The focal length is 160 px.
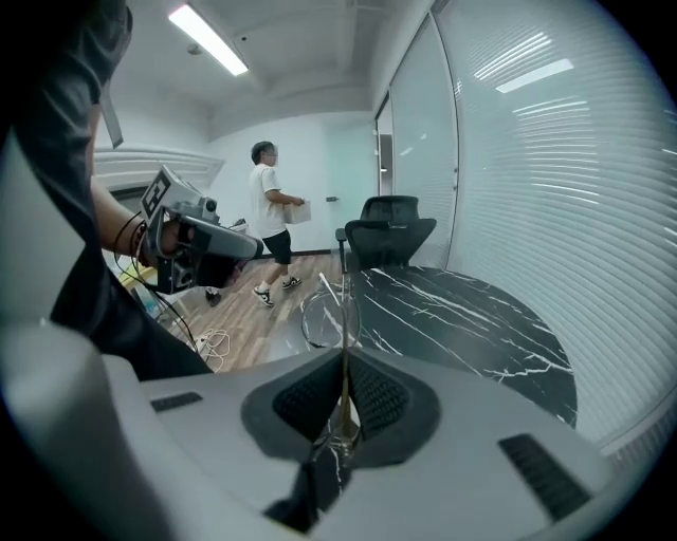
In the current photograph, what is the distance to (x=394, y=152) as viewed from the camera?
149.8 cm

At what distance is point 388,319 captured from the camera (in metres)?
0.409

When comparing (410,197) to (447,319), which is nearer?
(447,319)

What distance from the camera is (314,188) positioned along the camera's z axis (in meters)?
2.528

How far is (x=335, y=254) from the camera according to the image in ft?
9.435

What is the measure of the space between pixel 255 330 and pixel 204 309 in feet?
2.927

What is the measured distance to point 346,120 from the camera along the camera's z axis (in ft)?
6.953

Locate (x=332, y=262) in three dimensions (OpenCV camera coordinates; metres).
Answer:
(-0.150, -0.096, 2.583)

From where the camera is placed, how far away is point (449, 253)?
847 mm

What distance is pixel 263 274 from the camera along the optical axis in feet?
7.548

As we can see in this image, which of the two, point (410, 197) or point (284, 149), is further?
point (284, 149)

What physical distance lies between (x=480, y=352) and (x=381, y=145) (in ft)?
9.991

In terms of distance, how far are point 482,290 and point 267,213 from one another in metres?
1.608

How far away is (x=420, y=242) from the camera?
0.904 meters

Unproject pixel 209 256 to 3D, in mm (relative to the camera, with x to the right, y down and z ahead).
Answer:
(-171, -16, 172)

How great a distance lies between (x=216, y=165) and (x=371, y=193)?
2.987 m

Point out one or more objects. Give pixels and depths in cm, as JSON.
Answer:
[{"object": "person", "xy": [272, 217], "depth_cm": 137.8}]

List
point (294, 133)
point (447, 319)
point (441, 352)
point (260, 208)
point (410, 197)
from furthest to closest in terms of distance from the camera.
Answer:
point (294, 133) > point (260, 208) > point (410, 197) > point (447, 319) > point (441, 352)
